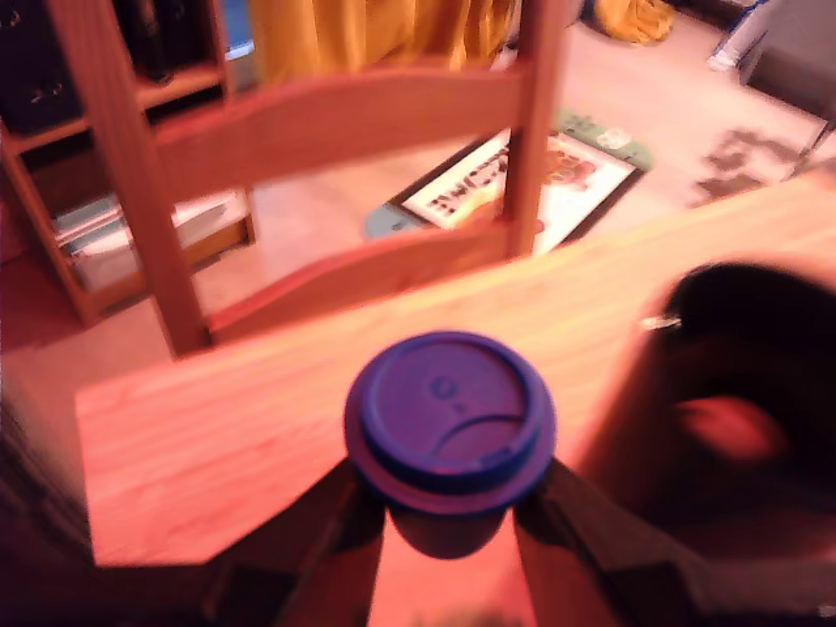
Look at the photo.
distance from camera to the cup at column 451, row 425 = 3.6 inches
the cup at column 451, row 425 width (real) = 1.3 inches
